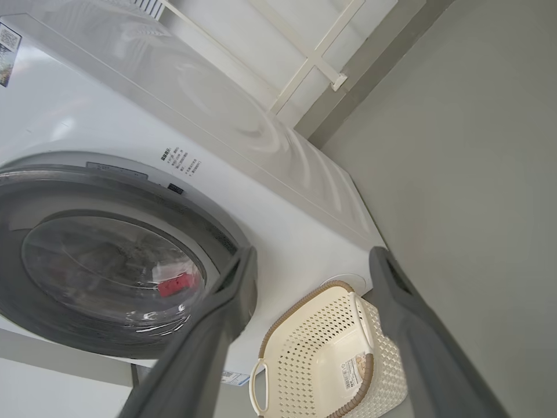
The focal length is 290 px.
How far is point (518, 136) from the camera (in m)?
0.516
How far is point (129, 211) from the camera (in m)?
0.376
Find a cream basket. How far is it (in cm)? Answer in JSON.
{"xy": [331, 361], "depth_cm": 62.9}
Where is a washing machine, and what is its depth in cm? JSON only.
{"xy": [119, 172], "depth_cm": 36.2}
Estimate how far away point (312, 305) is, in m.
0.589
